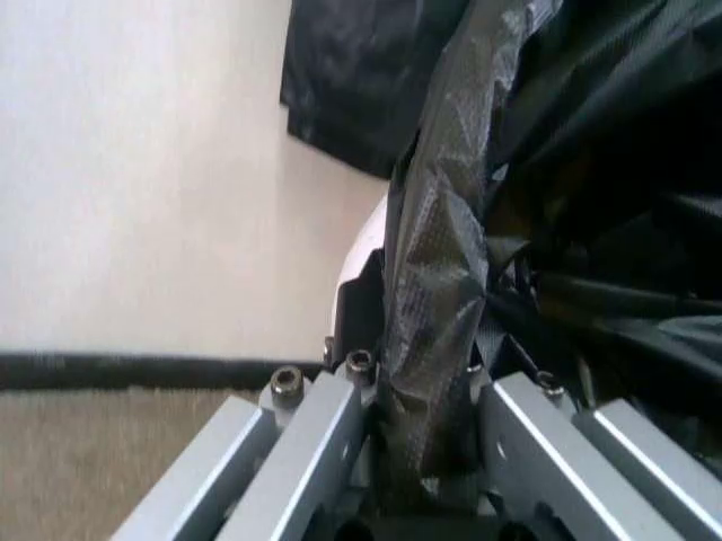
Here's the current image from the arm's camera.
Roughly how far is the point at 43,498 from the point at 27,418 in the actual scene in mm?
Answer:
86 mm
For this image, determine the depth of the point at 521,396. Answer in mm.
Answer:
82 mm
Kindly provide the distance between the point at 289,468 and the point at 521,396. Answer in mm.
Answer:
52 mm
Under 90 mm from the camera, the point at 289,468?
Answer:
Yes
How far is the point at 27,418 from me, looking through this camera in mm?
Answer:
448 mm
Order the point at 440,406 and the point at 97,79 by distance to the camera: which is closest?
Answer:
The point at 440,406
